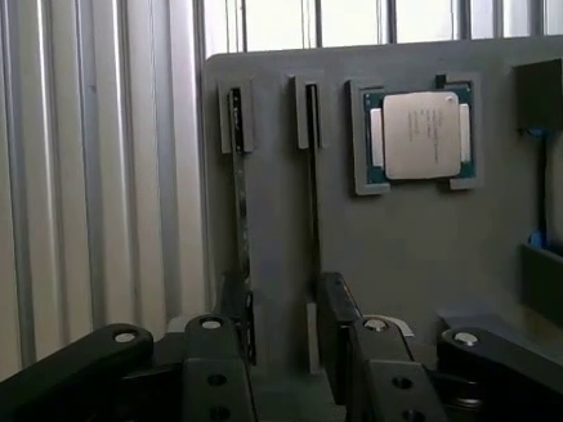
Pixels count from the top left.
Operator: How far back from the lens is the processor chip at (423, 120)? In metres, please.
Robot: 0.248 metres.
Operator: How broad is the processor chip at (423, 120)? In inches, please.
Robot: 1.6 inches.
